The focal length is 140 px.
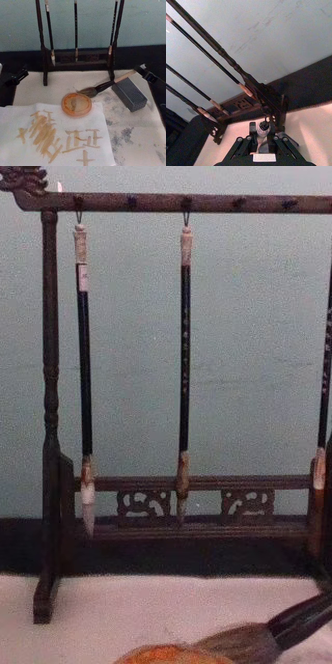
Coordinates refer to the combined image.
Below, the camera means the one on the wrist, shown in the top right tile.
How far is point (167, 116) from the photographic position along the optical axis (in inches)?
38.84

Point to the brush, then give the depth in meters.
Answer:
(262,127), 0.144 meters

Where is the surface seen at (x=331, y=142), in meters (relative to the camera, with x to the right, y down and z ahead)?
(0.128, 0.093, 0.204)

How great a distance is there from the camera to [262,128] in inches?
5.68

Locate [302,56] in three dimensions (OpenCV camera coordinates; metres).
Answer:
(0.153, -0.074, 0.379)

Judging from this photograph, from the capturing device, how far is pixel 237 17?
36.0cm

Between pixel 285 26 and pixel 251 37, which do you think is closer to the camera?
pixel 285 26

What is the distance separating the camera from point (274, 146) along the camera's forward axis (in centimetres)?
13.8

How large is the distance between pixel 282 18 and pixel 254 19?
72 millimetres

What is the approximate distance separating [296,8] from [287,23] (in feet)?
0.123

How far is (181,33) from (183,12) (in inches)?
11.09

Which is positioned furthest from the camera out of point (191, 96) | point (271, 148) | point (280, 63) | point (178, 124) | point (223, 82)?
point (178, 124)

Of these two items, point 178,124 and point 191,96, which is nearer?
point 191,96

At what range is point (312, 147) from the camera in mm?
220

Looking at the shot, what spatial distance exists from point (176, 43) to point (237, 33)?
254 mm

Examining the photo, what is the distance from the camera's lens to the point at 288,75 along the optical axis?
0.430 metres

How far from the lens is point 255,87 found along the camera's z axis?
274 mm

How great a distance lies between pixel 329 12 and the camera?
0.939ft
